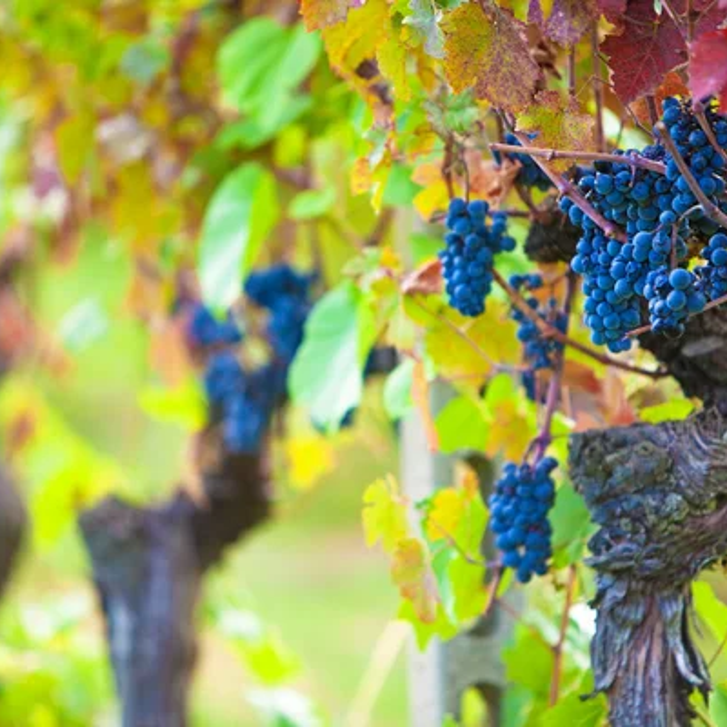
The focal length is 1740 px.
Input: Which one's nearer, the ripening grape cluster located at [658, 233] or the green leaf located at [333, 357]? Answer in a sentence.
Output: Between the green leaf located at [333, 357] and the ripening grape cluster located at [658, 233], the nearer to the camera turns out to be the ripening grape cluster.
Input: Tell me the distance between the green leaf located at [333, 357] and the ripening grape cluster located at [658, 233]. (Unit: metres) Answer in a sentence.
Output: Going straight from the green leaf located at [333, 357] to the ripening grape cluster located at [658, 233] covers 0.58 meters.
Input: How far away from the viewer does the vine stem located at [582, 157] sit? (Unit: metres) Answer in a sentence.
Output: The estimated depth of the vine stem located at [582, 157] from the camera is 1.25 meters.
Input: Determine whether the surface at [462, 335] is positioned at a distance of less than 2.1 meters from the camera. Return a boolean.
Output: true
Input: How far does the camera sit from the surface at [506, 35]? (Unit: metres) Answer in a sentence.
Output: Looking through the camera, the surface at [506, 35] is about 1.30 meters away.
